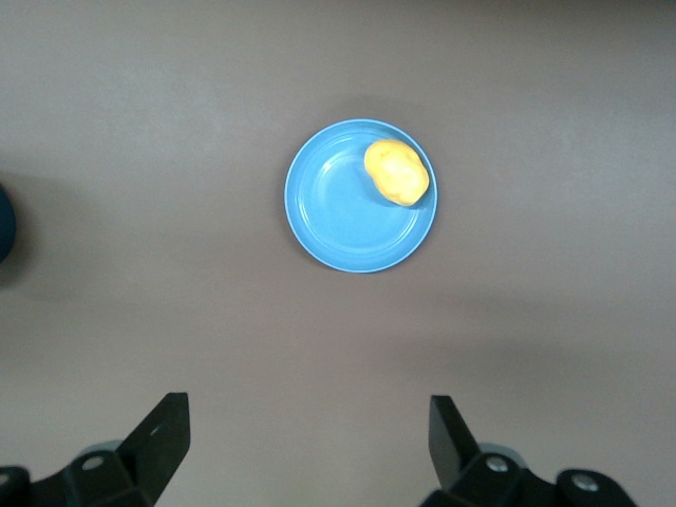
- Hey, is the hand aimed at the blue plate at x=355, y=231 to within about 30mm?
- No
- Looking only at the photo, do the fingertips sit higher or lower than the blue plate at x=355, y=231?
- Lower
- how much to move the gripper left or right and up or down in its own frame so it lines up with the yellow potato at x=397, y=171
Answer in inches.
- Right 3.3in; up 4.8in
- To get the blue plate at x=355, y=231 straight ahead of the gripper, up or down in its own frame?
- Up
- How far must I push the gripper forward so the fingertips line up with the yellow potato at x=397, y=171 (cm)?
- 35.3cm
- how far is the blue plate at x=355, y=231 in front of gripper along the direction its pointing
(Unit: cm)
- 39.8cm
